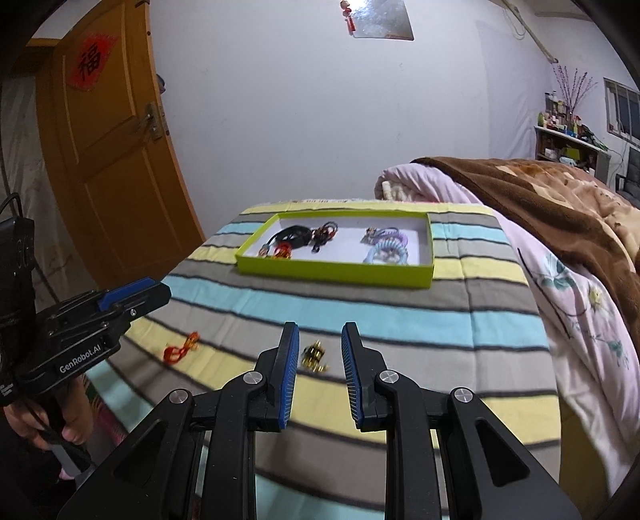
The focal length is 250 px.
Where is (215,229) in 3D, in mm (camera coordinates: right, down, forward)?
(-648, -249, 1442)

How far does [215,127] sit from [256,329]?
128.0cm

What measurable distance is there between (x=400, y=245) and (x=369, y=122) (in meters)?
1.22

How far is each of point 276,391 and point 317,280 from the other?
0.25 meters

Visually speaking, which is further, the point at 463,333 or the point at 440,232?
the point at 440,232

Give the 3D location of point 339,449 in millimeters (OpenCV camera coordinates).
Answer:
(16, 138, 150)

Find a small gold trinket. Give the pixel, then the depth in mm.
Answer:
(314, 356), 225 mm

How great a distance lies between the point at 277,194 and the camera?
4.540 feet

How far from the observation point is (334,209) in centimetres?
50.9

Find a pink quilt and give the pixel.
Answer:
(560, 300)

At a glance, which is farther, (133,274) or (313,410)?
(133,274)

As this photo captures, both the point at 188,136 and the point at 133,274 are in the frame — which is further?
the point at 133,274

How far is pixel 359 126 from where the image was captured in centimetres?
121.6

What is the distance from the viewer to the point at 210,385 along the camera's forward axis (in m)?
0.21

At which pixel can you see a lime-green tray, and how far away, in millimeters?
(332, 272), 307 millimeters

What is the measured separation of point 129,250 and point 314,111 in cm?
129.8

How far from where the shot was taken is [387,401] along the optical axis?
7.0 cm

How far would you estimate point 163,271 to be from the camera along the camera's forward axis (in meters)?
1.20

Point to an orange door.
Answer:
(112, 160)

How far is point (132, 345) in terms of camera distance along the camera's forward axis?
0.27 meters

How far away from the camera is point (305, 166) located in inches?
51.75

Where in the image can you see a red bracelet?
(179, 352)
